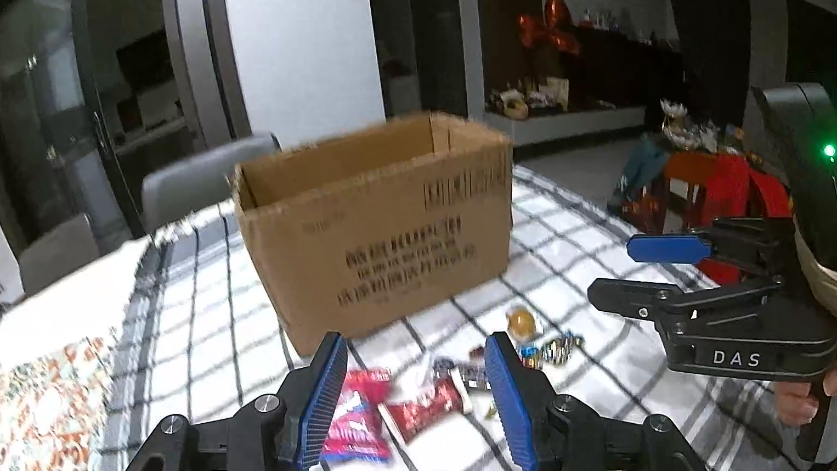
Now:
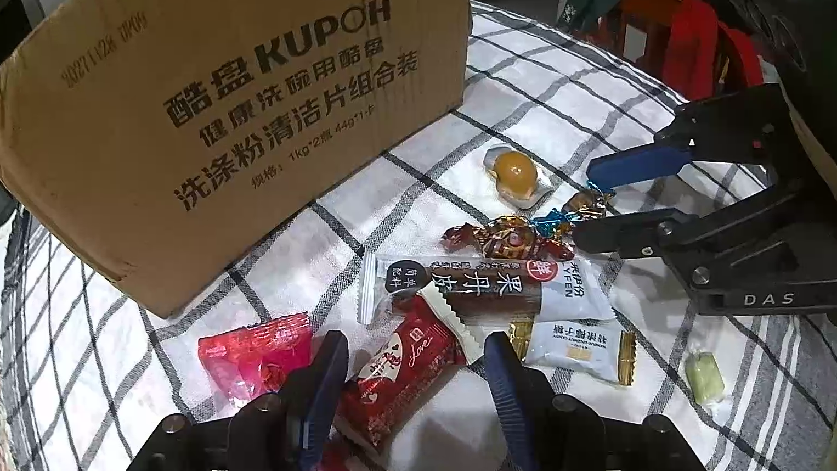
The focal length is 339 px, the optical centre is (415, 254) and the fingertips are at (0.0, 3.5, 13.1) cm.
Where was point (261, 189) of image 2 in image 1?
[379, 306]
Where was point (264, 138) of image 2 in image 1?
[386, 281]
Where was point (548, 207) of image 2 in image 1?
[535, 344]
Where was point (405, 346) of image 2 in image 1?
[436, 393]
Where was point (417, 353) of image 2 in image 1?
[440, 398]
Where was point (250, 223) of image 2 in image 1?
[368, 321]
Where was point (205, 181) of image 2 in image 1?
[353, 295]
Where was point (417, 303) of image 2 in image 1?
[447, 378]
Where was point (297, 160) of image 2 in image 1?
[401, 295]
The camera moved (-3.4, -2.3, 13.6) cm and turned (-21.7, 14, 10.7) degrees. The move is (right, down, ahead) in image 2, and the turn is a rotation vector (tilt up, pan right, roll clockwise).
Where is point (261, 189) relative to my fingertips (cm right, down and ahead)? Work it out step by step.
Same point in image 1: (379, 306)
Lens distortion: too large to triangulate
Estimated depth ≈ 14.4 cm
Right of the camera ≈ -7.2 cm
Down from the camera ≈ -3.0 cm
From the fingertips = (right, down, depth) − fingertips = (-7.2, -3.0, 14.4) − (0.0, 3.5, 13.1) = (-7.2, -6.5, 1.3) cm
Between the fingers? no
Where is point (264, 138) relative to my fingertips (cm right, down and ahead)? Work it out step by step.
Same point in image 1: (386, 281)
Lens distortion: too large to triangulate
Estimated depth ≈ 12.7 cm
Right of the camera ≈ -6.4 cm
Down from the camera ≈ -4.9 cm
From the fingertips = (right, down, depth) − fingertips = (-6.4, -4.9, 12.7) − (0.0, 3.5, 13.1) = (-6.4, -8.4, -0.4) cm
Between the fingers? no
